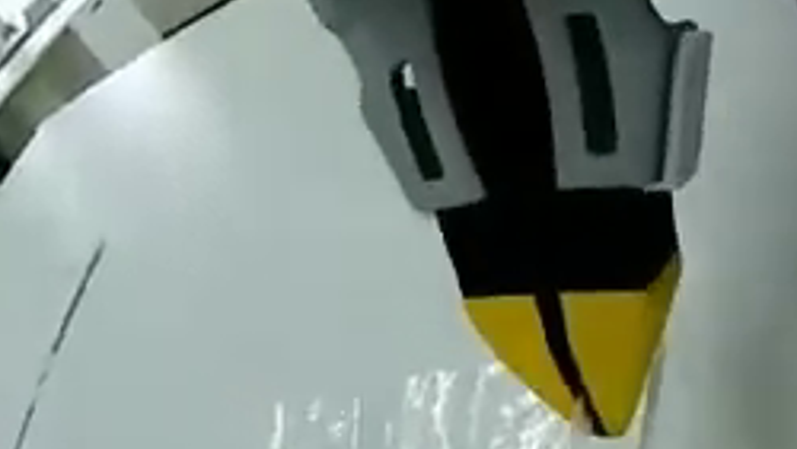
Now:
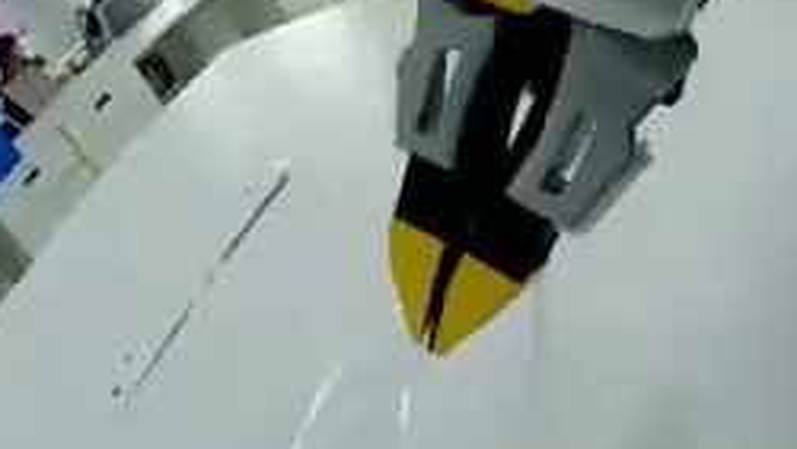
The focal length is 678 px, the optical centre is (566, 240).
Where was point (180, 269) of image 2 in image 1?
[22, 361]
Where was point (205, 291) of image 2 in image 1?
[46, 380]
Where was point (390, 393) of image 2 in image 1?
out of view
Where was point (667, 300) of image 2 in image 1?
hidden
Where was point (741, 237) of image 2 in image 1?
hidden
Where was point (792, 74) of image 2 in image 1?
hidden
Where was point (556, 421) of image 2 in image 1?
out of view
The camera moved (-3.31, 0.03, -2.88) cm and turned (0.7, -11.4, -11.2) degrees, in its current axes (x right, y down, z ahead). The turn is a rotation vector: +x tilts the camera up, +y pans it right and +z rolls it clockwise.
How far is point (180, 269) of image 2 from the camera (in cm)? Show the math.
Match in image 1: (22, 361)
Lens distortion: too large to triangulate
Estimated depth ≈ 57.5 cm
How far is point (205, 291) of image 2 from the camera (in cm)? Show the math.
Match in image 1: (46, 380)
Lens distortion: too large to triangulate
Estimated depth ≈ 52.4 cm
